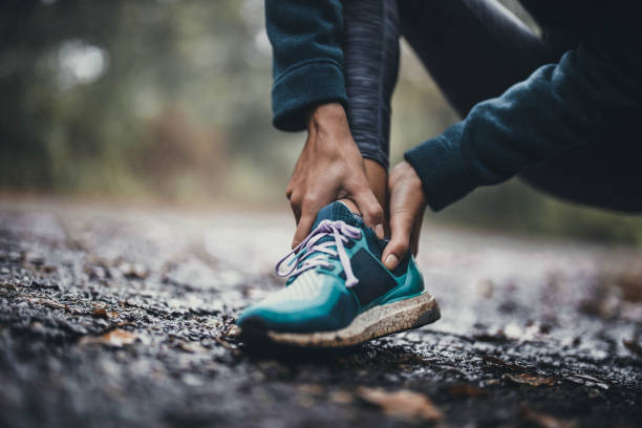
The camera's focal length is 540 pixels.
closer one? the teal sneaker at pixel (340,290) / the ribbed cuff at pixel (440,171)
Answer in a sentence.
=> Depth-wise, of the teal sneaker at pixel (340,290) and the ribbed cuff at pixel (440,171), the nearer is the teal sneaker.
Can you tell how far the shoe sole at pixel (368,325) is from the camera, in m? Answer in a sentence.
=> The depth of the shoe sole at pixel (368,325) is 0.614 m.
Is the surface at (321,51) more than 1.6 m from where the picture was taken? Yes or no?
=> no
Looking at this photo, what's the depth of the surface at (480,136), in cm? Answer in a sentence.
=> The range from the camera to the surface at (480,136) is 68.9 cm.
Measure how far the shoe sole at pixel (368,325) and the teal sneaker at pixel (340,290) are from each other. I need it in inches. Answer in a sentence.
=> The actual distance between the shoe sole at pixel (368,325) and the teal sneaker at pixel (340,290) is close to 2.1 in.
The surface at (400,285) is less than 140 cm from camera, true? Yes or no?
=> yes
